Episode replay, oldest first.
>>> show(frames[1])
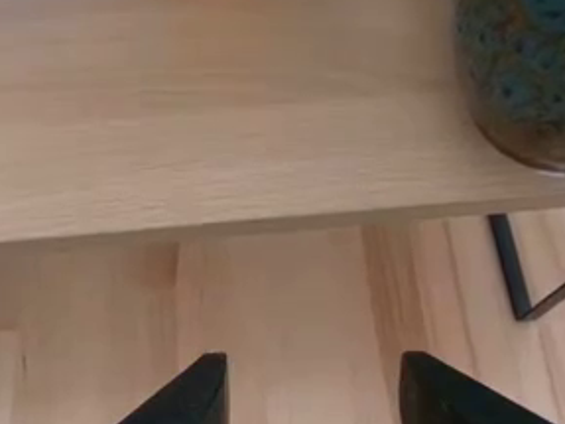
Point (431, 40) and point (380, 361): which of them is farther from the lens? Point (380, 361)
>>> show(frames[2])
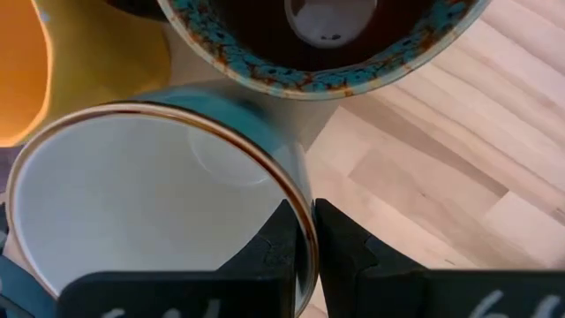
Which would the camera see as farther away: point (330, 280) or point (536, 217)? Point (536, 217)
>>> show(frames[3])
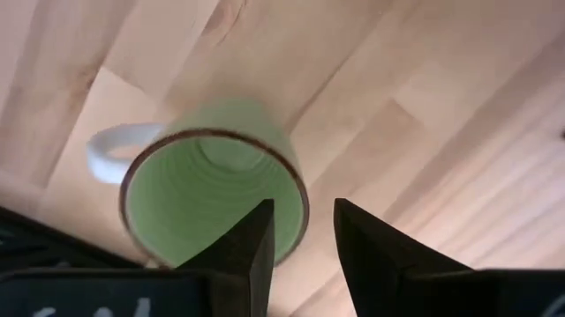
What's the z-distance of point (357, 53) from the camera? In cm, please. 20.4cm
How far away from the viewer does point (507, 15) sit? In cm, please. 19.6cm
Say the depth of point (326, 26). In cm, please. 19.5cm
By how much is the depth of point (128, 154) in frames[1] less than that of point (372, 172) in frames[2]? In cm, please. 10.5cm
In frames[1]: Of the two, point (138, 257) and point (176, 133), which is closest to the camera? Point (176, 133)
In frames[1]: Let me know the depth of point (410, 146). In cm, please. 23.8cm
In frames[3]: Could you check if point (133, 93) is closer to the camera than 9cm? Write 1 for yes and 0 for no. 0
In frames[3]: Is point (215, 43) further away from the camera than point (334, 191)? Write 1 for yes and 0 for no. 0
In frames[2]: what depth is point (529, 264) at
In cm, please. 33.1cm
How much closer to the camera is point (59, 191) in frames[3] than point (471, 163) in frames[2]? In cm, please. 7.1cm
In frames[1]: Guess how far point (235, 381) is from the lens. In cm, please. 34.2cm
